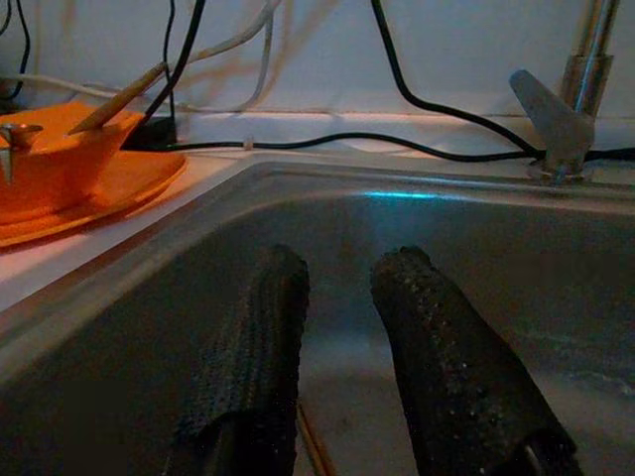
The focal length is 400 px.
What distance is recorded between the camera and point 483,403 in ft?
0.19

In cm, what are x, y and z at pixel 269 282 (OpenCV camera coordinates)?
(-0.9, 1.0, 8.4)

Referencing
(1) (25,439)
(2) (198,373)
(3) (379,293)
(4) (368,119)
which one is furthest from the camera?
(4) (368,119)

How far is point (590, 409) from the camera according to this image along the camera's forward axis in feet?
1.02

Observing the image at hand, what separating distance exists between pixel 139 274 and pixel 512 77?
26.8cm

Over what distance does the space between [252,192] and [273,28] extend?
0.17 metres

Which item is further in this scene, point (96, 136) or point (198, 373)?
point (96, 136)

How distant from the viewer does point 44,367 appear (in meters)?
0.17

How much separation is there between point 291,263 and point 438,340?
0.04m

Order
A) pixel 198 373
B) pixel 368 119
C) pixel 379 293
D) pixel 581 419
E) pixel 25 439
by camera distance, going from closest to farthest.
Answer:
pixel 198 373, pixel 379 293, pixel 25 439, pixel 581 419, pixel 368 119

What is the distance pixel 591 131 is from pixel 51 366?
0.33 metres

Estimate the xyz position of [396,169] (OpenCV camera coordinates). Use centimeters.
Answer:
(7.1, -5.6, 34.8)

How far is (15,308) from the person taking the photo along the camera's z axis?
18.5 centimetres

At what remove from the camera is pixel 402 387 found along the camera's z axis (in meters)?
0.07

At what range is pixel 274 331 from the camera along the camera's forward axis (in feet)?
0.23

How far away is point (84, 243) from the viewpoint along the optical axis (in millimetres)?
251

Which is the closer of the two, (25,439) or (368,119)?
(25,439)

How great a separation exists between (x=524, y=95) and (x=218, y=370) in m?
0.28

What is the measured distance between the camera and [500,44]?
1.043ft

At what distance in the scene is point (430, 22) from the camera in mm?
328

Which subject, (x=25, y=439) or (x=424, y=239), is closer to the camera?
(x=25, y=439)

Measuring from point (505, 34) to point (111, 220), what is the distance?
1.087 feet

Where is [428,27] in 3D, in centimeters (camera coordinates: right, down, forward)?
(9.5, -17.2, 33.1)
